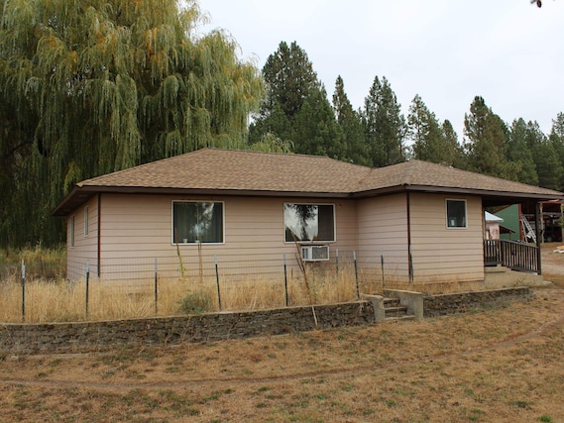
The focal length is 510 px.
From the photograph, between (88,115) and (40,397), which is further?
(88,115)

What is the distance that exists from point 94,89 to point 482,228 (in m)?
11.3

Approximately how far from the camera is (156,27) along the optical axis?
1579cm

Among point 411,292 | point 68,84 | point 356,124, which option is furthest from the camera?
point 356,124

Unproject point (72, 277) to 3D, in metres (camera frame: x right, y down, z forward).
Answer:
(-5.95, 1.89, 14.57)

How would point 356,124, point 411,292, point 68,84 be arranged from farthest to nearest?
point 356,124, point 68,84, point 411,292

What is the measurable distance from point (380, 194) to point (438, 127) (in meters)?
34.5

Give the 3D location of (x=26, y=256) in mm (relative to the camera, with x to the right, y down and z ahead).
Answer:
(-8640, 1507, 17323)

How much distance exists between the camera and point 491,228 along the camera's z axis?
2752 cm

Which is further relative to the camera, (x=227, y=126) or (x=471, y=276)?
(x=227, y=126)

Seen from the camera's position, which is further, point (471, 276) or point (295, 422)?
point (471, 276)

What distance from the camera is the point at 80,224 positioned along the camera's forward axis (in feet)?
45.0

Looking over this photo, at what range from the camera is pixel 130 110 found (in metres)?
14.6

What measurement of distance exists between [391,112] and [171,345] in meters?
39.3

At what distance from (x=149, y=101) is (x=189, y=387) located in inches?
445

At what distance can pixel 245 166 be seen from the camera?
13766 millimetres

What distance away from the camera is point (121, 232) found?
1099 cm

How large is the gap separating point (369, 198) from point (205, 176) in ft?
13.9

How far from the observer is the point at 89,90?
575 inches

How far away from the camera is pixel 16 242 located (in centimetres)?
1604

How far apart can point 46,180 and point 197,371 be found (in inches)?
439

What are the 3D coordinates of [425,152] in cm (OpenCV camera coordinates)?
(1206, -499, 4229)

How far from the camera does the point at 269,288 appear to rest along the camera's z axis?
30.2ft
